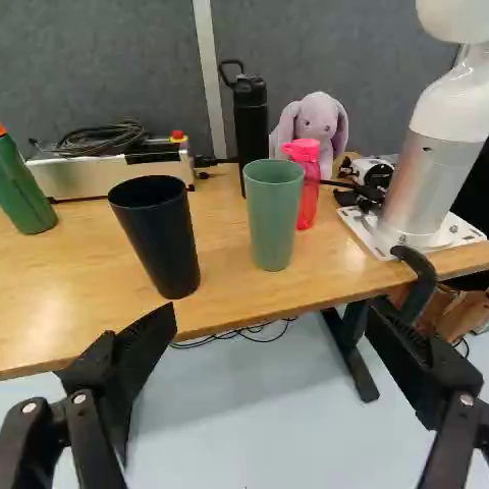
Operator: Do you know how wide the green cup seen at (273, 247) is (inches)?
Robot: 2.8 in
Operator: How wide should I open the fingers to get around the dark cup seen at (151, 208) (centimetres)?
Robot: 7.8 cm
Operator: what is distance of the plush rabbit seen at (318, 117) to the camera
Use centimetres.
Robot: 59.1 cm
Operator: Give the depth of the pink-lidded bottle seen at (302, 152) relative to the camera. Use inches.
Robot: 16.8 in
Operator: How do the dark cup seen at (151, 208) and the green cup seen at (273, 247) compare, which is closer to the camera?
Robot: the dark cup
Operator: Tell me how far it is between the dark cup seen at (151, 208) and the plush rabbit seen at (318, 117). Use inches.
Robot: 19.6 in
